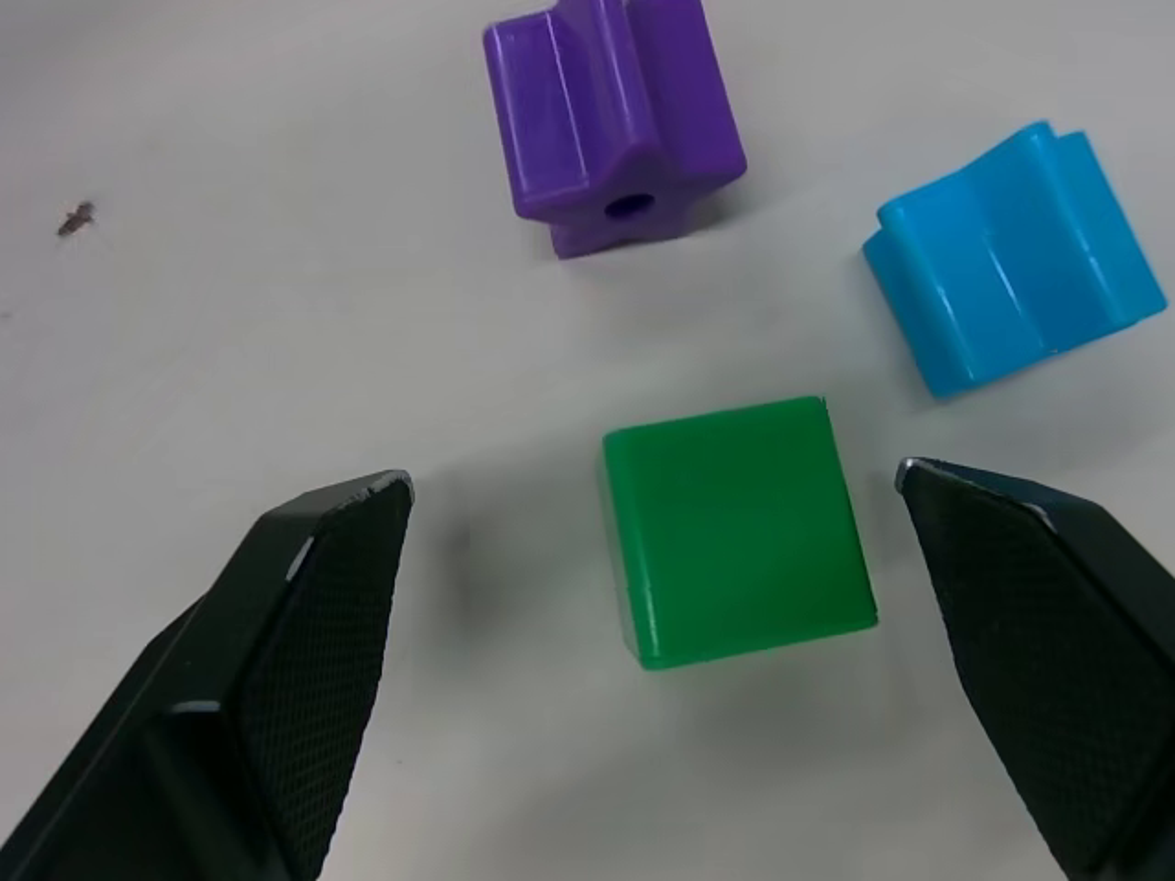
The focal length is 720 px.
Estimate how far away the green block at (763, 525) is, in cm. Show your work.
Real size ≈ 3.1 cm
Opposite edges: (614, 555), (853, 508)
Size in pixels = √((853 - 614)² + (555 - 508)²) = 244 px
Distance from the camera = focal length × real size / size in pixels = 720 × 3.1 / 244 = 9.1 cm
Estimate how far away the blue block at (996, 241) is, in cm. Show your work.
Real size ≈ 2.9 cm
Opposite edges: (961, 169), (1053, 355)
Size in pixels = √((1053 - 961)² + (355 - 169)²) = 208 px
Distance from the camera = focal length × real size / size in pixels = 720 × 2.9 / 208 = 10.0 cm
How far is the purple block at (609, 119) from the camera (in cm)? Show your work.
Real size ≈ 3.1 cm
Opposite edges: (502, 142), (726, 95)
Size in pixels = √((726 - 502)² + (142 - 95)²) = 229 px
Distance from the camera = focal length × real size / size in pixels = 720 × 3.1 / 229 = 9.7 cm
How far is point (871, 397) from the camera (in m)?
0.116
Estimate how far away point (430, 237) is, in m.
0.125
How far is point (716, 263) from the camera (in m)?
0.122
